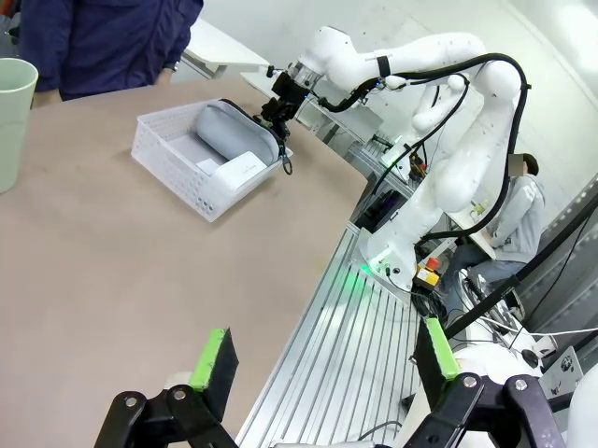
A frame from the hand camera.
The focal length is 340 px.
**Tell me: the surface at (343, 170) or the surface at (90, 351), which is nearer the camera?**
The surface at (90, 351).

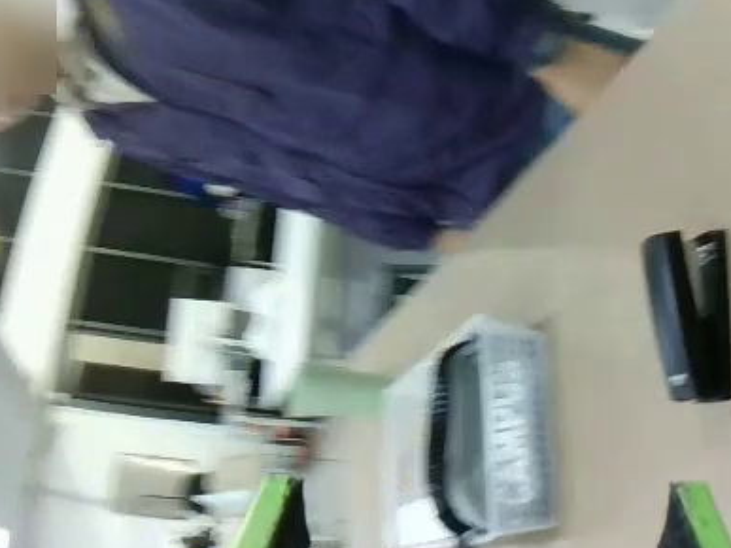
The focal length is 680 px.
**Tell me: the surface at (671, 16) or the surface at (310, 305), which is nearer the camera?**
The surface at (671, 16).

